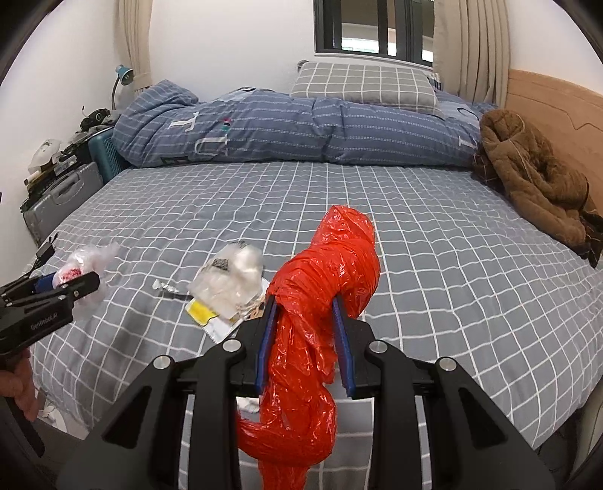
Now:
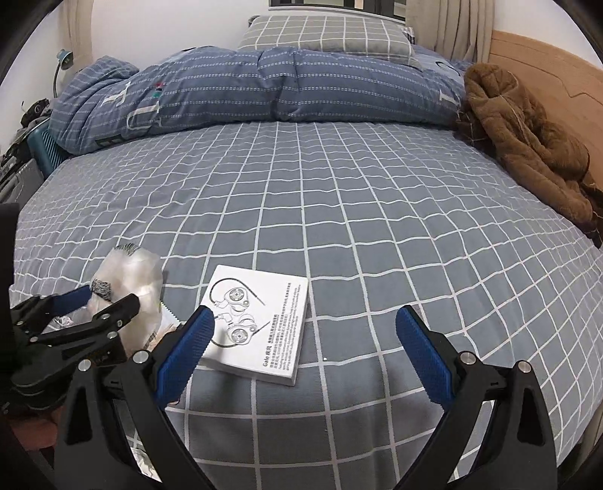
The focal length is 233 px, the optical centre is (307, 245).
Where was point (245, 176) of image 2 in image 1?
[309, 207]
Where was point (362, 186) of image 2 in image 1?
[391, 220]
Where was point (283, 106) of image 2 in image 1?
[332, 150]
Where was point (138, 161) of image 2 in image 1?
[211, 183]
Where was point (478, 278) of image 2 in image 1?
[465, 280]
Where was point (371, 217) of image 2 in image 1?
[395, 240]
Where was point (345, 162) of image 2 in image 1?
[380, 201]
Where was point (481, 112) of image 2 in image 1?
[492, 156]
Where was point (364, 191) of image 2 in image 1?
[392, 223]
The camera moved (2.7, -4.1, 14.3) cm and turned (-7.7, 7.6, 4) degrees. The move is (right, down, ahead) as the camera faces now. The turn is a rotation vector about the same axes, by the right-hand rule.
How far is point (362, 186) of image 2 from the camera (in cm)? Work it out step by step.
In image 1: (391, 220)
Lens distortion: small
With the camera's turn undone = (391, 220) rotated by (7.7, -7.6, -4) degrees = (356, 184)
Shift in x = 356 − 362 = -6 px, too small to triangulate
Depth ≈ 32.6 cm
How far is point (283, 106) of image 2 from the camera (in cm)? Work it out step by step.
In image 1: (332, 150)
Lens distortion: too large to triangulate
Depth ≈ 53.6 cm
